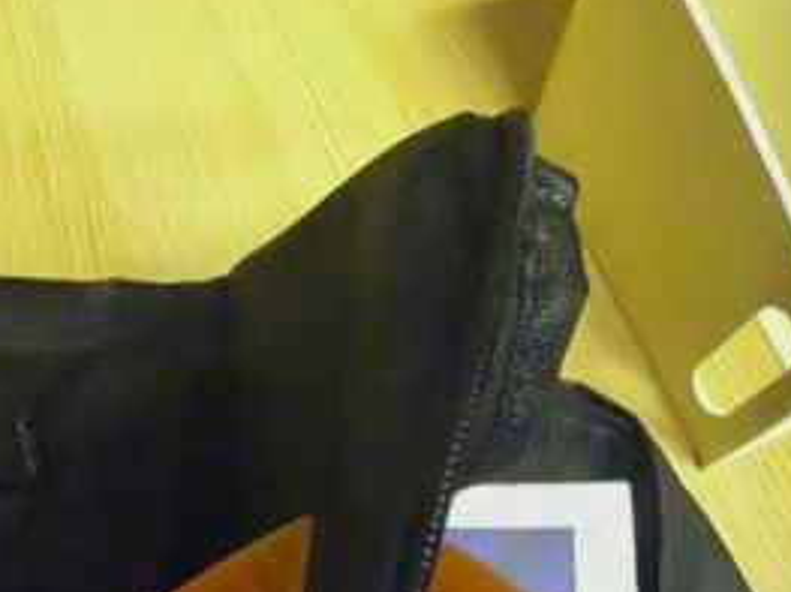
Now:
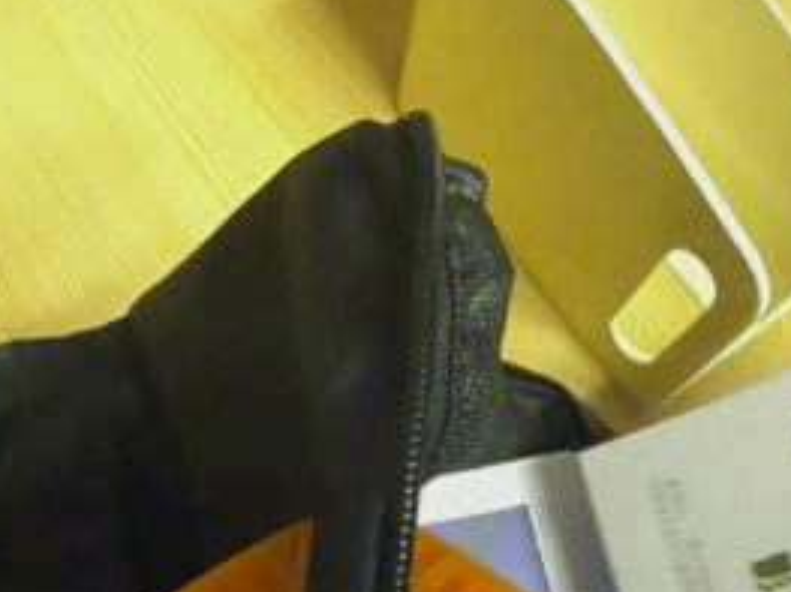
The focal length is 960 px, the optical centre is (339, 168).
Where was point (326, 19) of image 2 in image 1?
[477, 38]
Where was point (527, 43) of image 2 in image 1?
[661, 81]
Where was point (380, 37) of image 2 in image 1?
[526, 64]
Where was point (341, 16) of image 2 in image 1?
[492, 38]
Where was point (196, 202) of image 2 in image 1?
[317, 188]
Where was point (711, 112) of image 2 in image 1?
out of view
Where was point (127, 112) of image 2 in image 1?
[269, 93]
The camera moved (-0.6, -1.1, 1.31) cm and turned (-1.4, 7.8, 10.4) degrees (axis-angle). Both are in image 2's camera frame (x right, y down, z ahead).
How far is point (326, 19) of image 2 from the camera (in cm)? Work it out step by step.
Same point in image 1: (477, 38)
Lens distortion: too large to triangulate
Estimated depth ~ 52.9 cm
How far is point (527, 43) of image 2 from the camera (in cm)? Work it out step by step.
Same point in image 1: (661, 81)
Lens distortion: too large to triangulate
Estimated depth ~ 36.8 cm
